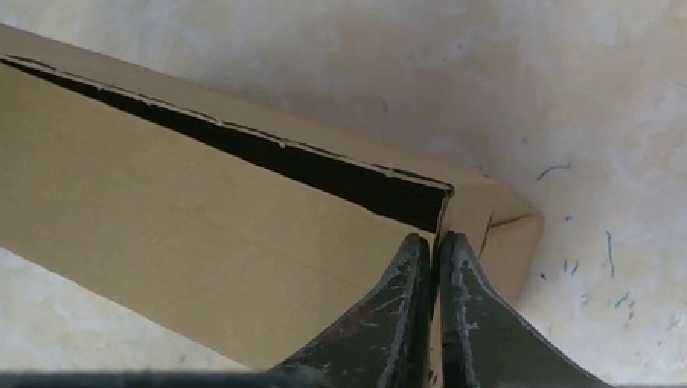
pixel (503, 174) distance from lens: 364mm
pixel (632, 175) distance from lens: 338mm
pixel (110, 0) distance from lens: 459mm
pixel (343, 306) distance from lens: 199mm
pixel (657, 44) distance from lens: 331mm
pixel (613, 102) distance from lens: 341mm
